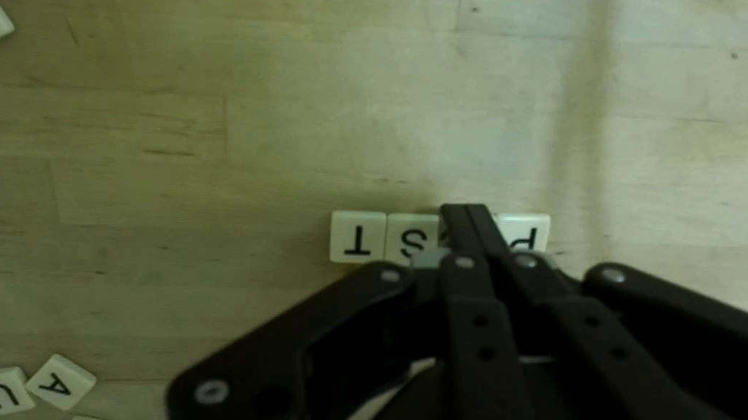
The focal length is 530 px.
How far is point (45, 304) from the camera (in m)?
0.190
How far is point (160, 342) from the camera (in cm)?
19.9
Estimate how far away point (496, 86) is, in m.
0.166
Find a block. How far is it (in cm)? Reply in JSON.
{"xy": [61, 382], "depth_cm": 19.9}
